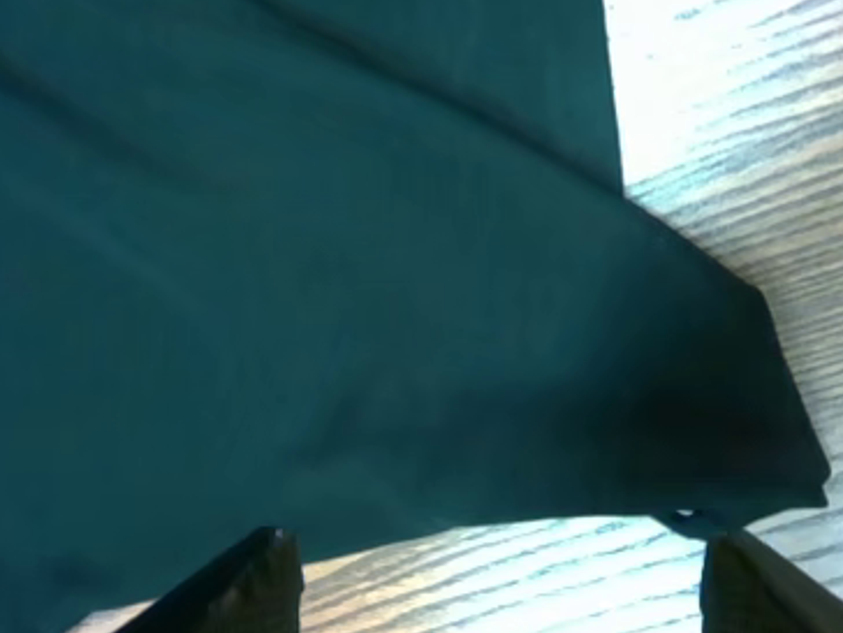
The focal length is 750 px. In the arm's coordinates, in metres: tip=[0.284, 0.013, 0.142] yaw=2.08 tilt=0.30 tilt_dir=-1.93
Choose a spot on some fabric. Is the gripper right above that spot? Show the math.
Fabric: pixel (223, 277)
Where the gripper would land: (593, 314)
Offset right in the image ~ -0.128 m
Offset up in the image ~ 0.006 m
Image right, in the arm's axes = (cos(yaw), sin(yaw)) = (cos(2.08), sin(2.08)) = (-0.487, 0.873)
Image up, in the arm's axes = (-sin(yaw), cos(yaw)) = (-0.873, -0.487)
Move = offset right * image right + offset up * image up = -0.128 * (-0.487, 0.873) + 0.006 * (-0.873, -0.487) = (0.057, -0.115) m
Goal = tip + move = (0.284, 0.013) + (0.057, -0.115) = (0.341, -0.102) m
Distance to move = sqrt(0.057**2 + (-0.115)**2) = 0.128 m
Lined up (within 0.02 m)? 0.128 >= 0.02, so no
